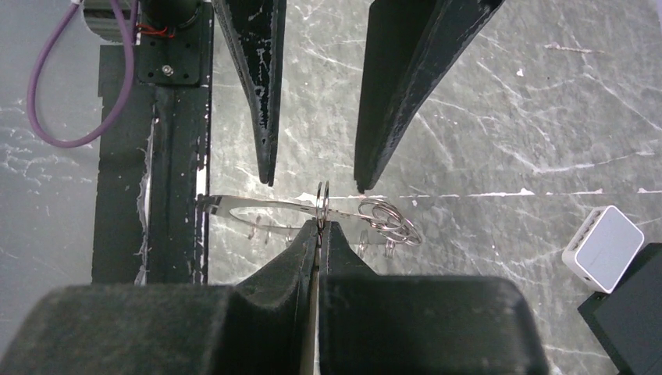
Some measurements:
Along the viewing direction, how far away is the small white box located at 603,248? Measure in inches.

17.7 in

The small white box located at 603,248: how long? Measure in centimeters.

11.0 cm

